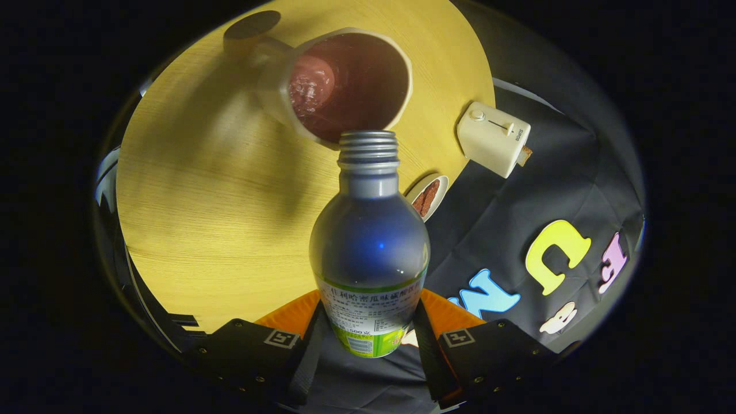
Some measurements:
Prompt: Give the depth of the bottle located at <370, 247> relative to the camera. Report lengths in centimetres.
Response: 7.5 cm

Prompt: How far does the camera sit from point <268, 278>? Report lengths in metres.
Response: 0.362 m

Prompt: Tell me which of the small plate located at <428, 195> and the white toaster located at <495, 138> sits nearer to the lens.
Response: The white toaster

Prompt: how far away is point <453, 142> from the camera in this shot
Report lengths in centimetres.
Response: 44.9 cm

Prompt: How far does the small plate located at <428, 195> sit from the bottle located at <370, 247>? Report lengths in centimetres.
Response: 46.0 cm

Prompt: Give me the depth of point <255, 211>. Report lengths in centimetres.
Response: 24.4 cm

